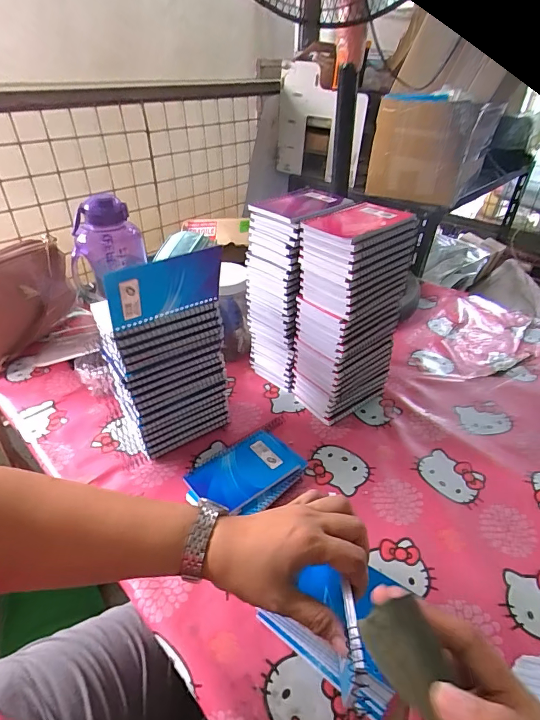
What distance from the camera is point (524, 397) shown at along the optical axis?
0.67 meters

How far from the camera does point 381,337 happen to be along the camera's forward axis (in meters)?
0.60

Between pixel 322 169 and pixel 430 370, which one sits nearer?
pixel 430 370

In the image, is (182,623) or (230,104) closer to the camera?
(182,623)

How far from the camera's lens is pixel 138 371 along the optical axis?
0.48 m

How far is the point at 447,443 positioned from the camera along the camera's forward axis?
0.59 m

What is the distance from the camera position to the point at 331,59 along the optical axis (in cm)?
102.7

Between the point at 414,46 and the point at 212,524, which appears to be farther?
the point at 414,46

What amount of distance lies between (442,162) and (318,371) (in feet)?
2.10

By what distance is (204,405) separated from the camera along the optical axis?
0.57 meters

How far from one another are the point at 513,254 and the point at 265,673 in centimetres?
195.7

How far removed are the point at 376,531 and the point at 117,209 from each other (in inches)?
27.04

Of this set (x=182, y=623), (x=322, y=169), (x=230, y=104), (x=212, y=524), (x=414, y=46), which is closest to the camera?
(x=212, y=524)

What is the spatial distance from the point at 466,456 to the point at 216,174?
3.089 feet

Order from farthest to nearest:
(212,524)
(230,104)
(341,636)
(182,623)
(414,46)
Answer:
(230,104) → (414,46) → (182,623) → (212,524) → (341,636)

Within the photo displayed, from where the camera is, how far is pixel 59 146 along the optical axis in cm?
79.9

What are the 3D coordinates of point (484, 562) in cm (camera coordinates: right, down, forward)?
(24.0, 22.6, 45.0)

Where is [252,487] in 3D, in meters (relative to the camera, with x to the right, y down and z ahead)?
(-0.022, 0.159, 0.504)

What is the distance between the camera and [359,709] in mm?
345

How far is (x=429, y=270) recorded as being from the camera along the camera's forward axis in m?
1.16

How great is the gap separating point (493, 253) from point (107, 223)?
1.34 metres

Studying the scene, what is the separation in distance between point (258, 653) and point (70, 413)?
436mm

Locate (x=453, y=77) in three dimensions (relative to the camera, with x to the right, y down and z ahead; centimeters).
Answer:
(40.3, -62.2, 88.6)
